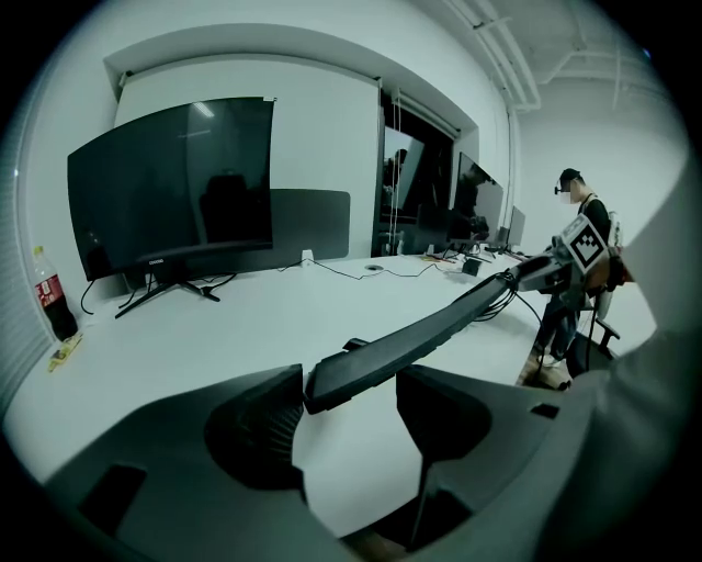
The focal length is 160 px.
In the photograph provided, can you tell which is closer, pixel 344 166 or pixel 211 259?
pixel 211 259

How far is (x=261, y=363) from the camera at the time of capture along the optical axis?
0.637 ft

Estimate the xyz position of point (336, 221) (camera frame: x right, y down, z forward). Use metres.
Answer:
(-0.050, -0.215, 0.554)

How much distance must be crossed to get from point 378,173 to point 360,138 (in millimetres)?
241

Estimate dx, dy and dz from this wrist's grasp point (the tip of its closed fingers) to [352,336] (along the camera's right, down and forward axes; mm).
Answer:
(-5, 32, 148)

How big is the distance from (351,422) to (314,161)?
0.835m

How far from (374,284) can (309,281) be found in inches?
7.00

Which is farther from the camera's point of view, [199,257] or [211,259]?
[211,259]

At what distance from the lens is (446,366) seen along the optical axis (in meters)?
0.195

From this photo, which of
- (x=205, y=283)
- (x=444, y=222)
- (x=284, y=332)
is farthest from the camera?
(x=444, y=222)

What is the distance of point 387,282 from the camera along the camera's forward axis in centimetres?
46.1

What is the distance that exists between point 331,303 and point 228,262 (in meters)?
0.378

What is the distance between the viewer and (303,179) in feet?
2.056

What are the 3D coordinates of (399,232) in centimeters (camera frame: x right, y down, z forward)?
(35.0, -36.2, 112.6)

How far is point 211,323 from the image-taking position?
0.254 meters

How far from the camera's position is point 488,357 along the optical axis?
201 mm

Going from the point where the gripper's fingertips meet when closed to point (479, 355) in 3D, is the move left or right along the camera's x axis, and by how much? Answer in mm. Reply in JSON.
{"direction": "right", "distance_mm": 192}

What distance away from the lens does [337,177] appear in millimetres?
692

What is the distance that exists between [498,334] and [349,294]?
0.326 meters

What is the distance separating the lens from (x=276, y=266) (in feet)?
1.742

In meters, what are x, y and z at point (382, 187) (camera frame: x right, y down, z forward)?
(0.199, -0.601, 0.946)

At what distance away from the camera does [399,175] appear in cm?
100.9

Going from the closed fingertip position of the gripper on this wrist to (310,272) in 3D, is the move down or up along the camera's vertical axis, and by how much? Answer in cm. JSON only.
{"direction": "up", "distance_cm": 8.6}

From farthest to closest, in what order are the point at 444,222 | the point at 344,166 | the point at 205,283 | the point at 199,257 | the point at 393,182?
1. the point at 393,182
2. the point at 444,222
3. the point at 344,166
4. the point at 205,283
5. the point at 199,257

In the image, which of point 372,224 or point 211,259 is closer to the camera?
point 211,259

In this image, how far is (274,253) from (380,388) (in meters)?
0.490

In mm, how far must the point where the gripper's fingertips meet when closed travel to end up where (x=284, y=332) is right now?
191
